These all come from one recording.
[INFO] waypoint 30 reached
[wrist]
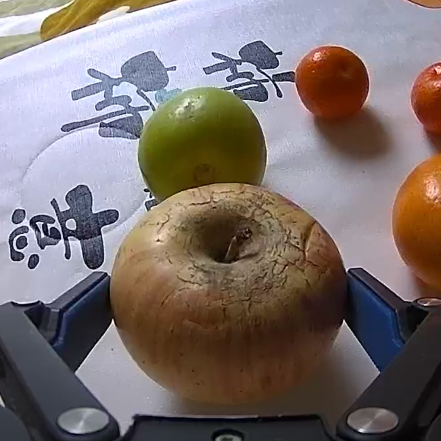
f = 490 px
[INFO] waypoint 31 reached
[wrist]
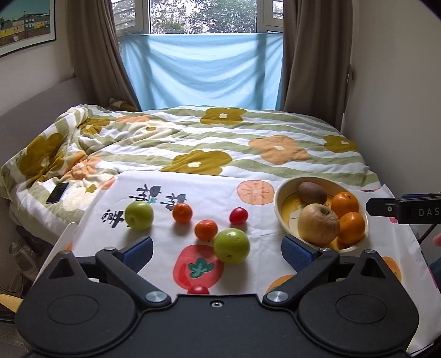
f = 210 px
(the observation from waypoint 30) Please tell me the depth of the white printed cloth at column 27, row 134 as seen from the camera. 0.258 m
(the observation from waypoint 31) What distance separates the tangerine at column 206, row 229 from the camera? 0.324 m
